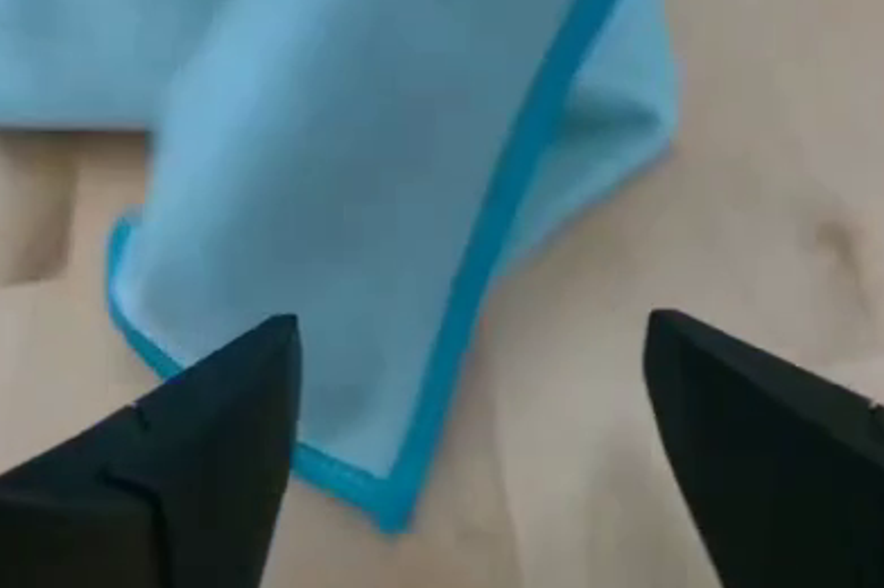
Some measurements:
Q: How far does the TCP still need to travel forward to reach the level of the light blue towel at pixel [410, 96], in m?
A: Something like 0.028 m.
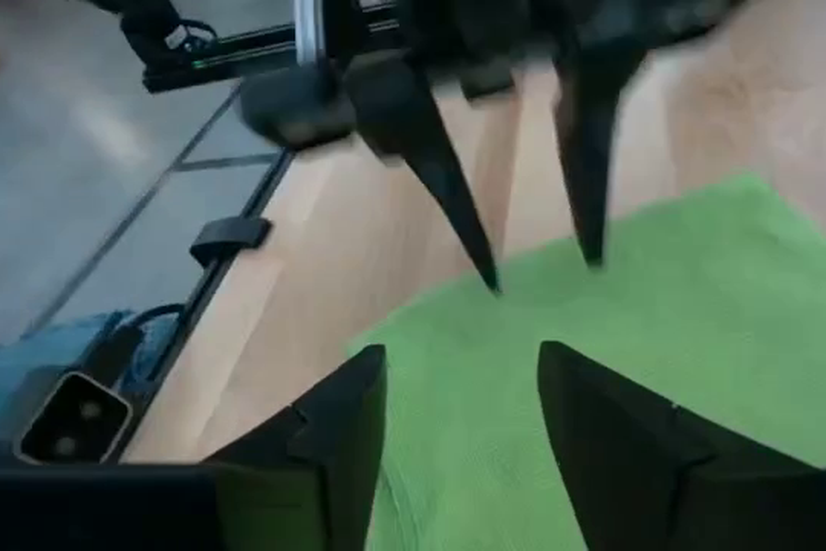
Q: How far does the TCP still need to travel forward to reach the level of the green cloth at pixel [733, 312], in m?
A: Something like 0.100 m.
